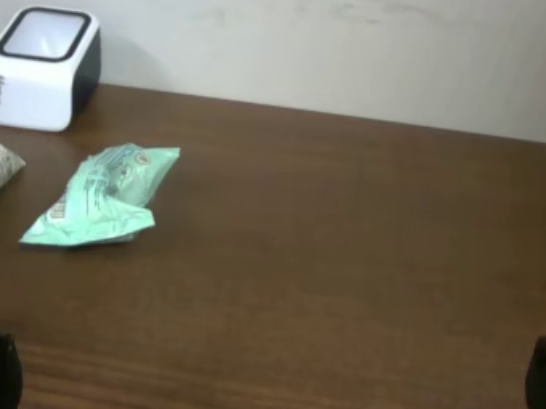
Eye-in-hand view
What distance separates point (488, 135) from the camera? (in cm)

62.2 centimetres

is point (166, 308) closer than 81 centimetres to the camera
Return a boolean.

true

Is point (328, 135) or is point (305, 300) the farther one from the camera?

point (328, 135)

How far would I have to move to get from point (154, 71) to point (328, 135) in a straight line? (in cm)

22.0 centimetres

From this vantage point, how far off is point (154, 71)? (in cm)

60.9 centimetres

